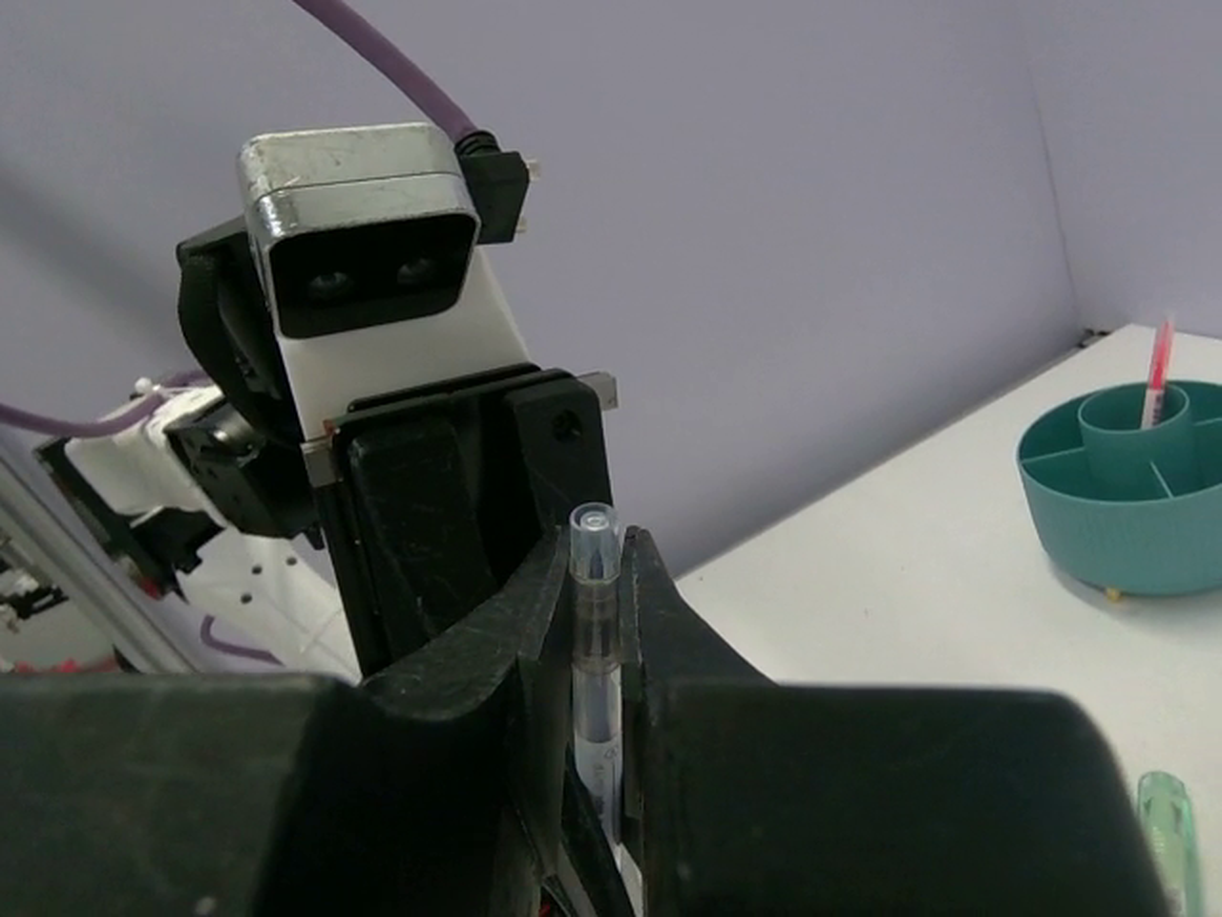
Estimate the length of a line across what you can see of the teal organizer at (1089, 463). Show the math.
True size ≈ 14.1 cm
Opposite edges: (1119, 386), (1119, 591)
Apparent size = 591 − 386 = 205 px
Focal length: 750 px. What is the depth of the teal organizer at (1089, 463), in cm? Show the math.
Depth = focal length × true size ÷ apparent size = 750 × 14.1 ÷ 205 = 51.6 cm
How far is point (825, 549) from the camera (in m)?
0.683
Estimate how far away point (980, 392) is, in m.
0.881
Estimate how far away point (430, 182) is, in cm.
15.0
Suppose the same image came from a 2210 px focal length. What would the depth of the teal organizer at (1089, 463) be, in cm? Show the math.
Depth = focal length × true size ÷ apparent size = 2210 × 14.1 ÷ 205 = 152.0 cm
